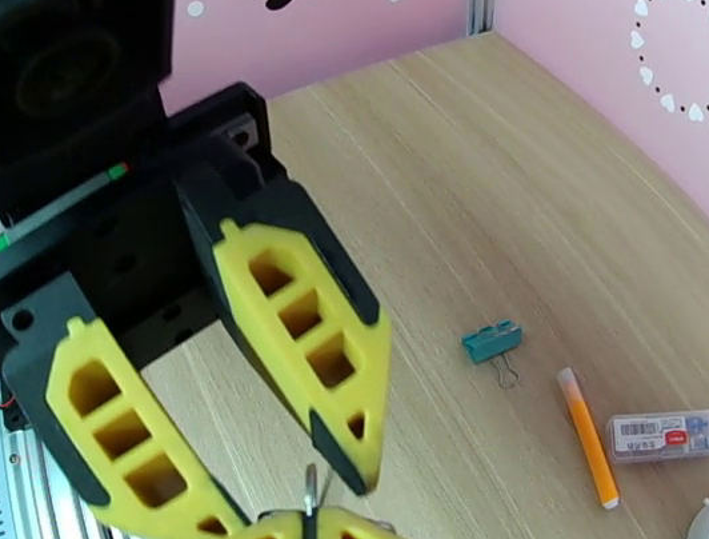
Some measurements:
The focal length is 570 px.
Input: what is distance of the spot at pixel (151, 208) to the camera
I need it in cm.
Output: ~13 cm
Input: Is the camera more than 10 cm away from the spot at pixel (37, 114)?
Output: no
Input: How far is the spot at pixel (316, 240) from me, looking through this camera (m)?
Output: ~0.13 m
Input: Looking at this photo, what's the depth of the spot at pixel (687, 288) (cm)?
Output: ~52 cm
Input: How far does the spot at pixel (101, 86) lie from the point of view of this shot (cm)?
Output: ~8 cm
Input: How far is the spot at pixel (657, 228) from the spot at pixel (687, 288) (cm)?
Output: ~9 cm
